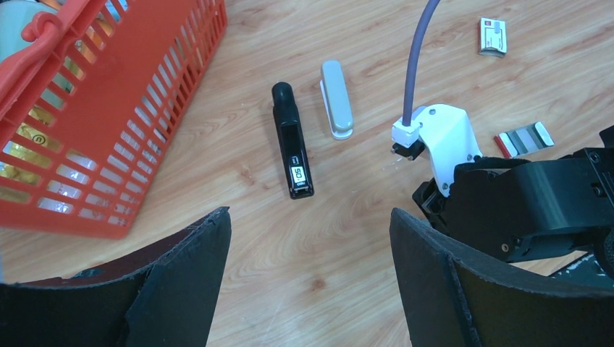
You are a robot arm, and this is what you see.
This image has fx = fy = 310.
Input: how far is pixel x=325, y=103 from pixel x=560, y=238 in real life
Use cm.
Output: That's roughly 33.5 cm.
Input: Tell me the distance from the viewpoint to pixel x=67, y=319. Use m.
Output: Somewhere near 0.051 m.
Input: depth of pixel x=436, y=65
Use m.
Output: Depth: 0.490 m.
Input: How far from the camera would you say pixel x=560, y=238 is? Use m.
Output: Roughly 0.166 m from the viewpoint.
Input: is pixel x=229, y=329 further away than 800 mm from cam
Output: No
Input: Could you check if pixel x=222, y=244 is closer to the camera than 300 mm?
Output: Yes
